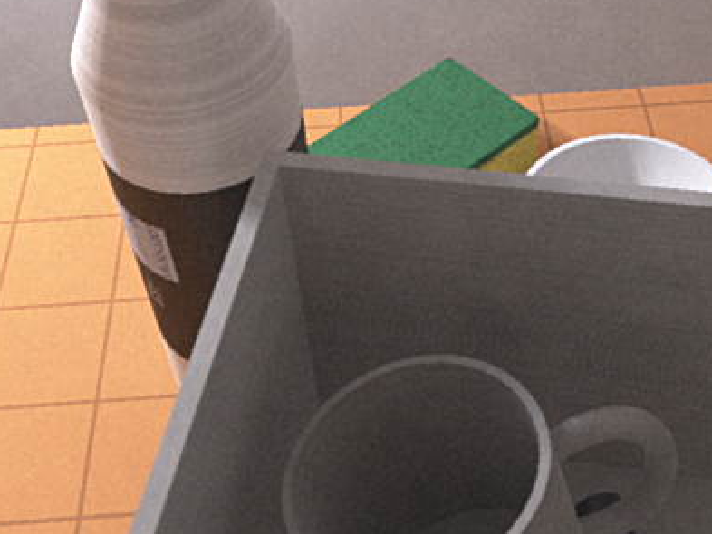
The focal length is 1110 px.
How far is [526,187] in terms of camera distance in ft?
1.16

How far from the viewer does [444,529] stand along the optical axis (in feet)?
1.34

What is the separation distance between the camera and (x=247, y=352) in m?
0.35

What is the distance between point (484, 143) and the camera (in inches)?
21.64

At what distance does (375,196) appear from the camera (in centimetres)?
36.9

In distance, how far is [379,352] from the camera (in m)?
0.44

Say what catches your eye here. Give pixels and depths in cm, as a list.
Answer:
- bottle (171, 38): 34.9 cm
- mug (446, 498): 40.5 cm

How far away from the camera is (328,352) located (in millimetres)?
446

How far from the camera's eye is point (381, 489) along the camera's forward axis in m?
0.39

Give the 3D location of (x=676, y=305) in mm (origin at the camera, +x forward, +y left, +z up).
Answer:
(382, -112, -13)

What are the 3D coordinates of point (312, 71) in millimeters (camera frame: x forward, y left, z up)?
(1069, 42, 190)
